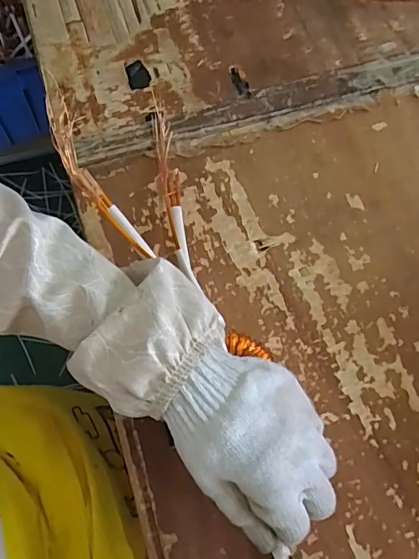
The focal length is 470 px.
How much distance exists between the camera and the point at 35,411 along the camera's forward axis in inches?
18.62

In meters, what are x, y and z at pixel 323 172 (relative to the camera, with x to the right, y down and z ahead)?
(0.109, -0.104, 0.463)

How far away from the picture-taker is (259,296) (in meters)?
0.421

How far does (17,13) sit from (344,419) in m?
0.967

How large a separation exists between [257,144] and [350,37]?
0.560ft

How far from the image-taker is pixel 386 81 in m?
0.494

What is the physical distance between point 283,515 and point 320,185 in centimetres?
29.0

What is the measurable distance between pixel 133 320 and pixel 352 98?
13.47 inches

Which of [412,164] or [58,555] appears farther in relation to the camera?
[412,164]

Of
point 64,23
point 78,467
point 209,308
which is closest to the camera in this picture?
point 209,308

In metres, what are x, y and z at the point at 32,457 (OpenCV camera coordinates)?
(-0.166, 0.167, 0.441)

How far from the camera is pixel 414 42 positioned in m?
0.515

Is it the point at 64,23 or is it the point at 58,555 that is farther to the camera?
the point at 64,23

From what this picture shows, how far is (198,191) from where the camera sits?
1.454 feet

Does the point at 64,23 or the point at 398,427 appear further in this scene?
the point at 64,23

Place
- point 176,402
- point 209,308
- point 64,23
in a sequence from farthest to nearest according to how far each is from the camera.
point 64,23 > point 209,308 > point 176,402

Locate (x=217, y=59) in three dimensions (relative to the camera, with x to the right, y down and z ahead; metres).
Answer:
(0.008, -0.230, 0.486)

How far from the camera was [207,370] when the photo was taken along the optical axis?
0.305 m

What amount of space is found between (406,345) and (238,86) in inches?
11.54

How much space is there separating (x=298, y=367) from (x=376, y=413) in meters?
0.070

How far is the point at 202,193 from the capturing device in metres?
0.443

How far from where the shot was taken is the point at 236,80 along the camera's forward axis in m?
0.483

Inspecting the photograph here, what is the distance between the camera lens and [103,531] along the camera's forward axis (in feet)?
1.357
